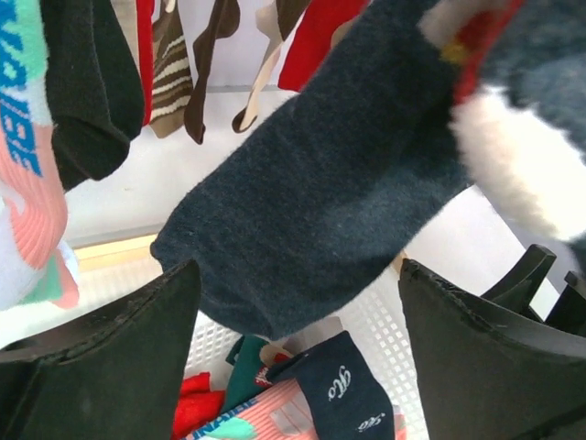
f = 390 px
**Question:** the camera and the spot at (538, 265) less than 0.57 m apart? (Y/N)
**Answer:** Y

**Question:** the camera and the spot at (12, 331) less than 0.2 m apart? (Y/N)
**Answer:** N

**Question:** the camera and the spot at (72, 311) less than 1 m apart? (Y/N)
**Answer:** Y

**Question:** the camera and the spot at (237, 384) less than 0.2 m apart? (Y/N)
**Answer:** N

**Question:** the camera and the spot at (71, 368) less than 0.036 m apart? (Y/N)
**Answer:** N

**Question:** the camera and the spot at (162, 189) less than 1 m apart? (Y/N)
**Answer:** Y

